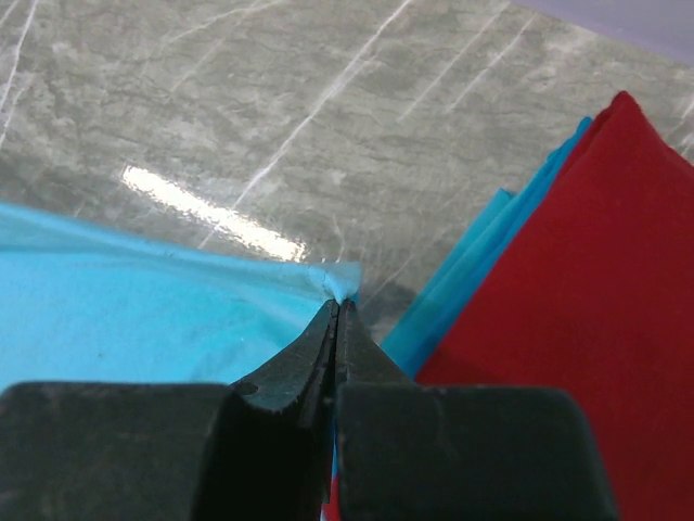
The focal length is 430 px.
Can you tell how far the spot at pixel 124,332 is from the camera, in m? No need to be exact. About 0.24 m.
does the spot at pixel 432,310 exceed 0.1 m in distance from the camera Yes.
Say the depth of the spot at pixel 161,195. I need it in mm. About 248 mm.
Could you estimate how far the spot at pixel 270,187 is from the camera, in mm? About 242 mm.
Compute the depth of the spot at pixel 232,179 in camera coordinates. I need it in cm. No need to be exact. About 24 cm.
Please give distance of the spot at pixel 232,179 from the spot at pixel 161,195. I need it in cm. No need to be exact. About 4 cm.
